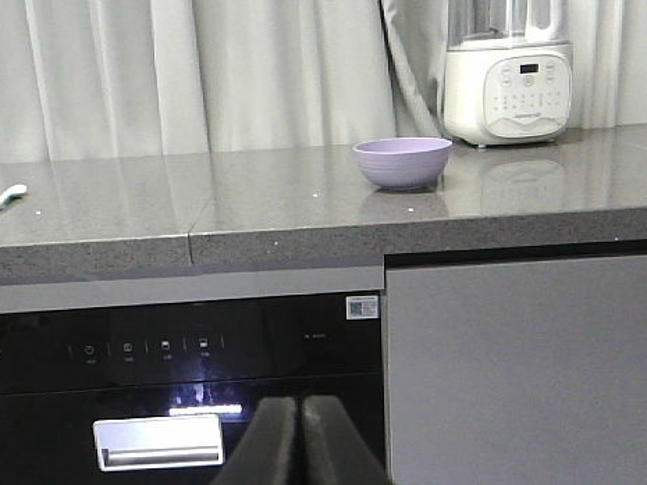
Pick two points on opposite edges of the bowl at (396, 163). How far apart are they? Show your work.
True size ≈ 11.6 cm
Opposite edges: (358, 163), (445, 163)
Size in the image = 445 − 358 = 87 px
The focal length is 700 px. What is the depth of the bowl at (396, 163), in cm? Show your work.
Depth = focal length × true size ÷ size in the image = 700 × 11.6 ÷ 87 = 93.3 cm
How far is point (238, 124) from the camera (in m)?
1.42
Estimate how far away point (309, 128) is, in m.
1.42
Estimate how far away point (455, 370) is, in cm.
87.7
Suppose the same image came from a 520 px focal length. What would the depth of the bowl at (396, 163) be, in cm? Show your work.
Depth = focal length × true size ÷ size in the image = 520 × 11.6 ÷ 87 = 69.3 cm
